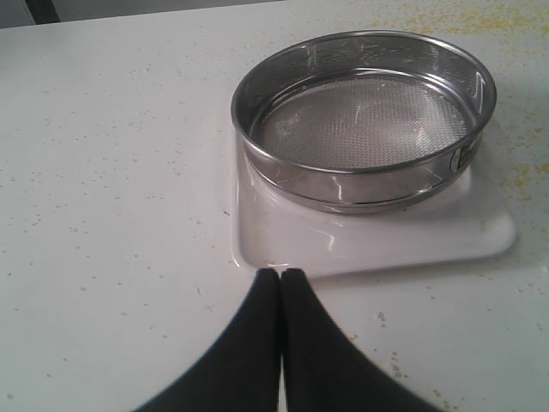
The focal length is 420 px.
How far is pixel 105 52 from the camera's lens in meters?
0.57

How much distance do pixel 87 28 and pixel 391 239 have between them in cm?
56.6

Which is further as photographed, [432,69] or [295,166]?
[432,69]

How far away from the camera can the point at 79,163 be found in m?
0.40

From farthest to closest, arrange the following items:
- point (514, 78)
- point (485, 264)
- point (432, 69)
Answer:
point (514, 78), point (432, 69), point (485, 264)

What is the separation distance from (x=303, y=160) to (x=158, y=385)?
0.20 meters

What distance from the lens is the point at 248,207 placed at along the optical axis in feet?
1.09

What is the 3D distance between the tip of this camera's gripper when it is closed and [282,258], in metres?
0.18

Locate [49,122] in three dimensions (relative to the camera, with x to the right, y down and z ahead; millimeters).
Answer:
(-237, -69, 452)

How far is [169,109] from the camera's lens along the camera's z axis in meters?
0.45

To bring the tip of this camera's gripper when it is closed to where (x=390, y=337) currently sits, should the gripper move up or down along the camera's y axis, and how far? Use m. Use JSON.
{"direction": "down", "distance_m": 0.056}

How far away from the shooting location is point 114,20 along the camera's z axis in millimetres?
653

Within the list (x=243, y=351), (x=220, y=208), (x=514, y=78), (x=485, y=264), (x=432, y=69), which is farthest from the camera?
(x=514, y=78)

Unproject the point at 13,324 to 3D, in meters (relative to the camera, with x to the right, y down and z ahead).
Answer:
(-0.166, 0.088, 0.272)

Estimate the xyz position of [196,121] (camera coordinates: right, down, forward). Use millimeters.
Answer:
(-78, -67, 433)

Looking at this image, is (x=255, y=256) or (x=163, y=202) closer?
(x=255, y=256)

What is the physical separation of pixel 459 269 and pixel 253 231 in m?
0.14

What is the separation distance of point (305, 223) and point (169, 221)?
10.7 cm

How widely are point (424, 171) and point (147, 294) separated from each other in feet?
0.66

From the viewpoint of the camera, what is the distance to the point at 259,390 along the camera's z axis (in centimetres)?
6.4

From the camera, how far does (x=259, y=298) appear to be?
97 millimetres

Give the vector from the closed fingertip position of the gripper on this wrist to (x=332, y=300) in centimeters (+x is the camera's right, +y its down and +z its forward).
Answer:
(3.6, 4.0, 14.8)

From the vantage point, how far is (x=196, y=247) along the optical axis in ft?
1.01

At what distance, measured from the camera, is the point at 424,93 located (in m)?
0.41

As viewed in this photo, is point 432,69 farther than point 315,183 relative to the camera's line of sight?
Yes

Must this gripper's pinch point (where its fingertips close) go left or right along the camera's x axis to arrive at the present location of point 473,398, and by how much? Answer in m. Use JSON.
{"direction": "right", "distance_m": 0.101}

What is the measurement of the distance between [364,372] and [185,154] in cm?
34.3
